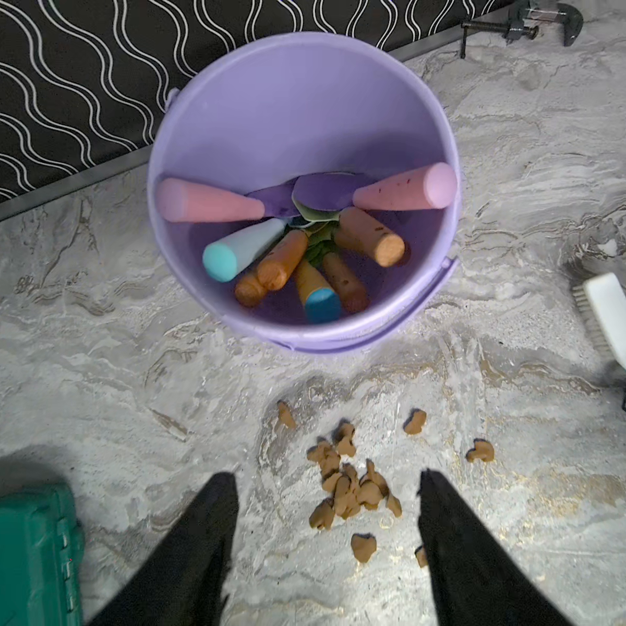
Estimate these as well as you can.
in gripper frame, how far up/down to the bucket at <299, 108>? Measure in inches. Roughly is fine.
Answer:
It's 3in up.
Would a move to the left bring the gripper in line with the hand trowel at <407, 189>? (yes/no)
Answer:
No
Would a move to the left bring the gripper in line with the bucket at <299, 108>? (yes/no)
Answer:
Yes
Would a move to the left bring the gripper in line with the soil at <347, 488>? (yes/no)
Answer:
No
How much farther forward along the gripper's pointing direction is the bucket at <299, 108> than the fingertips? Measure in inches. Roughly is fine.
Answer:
11in.
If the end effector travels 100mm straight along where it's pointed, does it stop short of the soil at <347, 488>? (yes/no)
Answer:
Yes
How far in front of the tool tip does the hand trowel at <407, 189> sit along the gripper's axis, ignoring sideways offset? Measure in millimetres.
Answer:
I'd say 168mm.
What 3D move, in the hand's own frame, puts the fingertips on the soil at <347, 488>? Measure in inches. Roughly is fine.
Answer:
It's 1in right, 9in down and 7in forward.
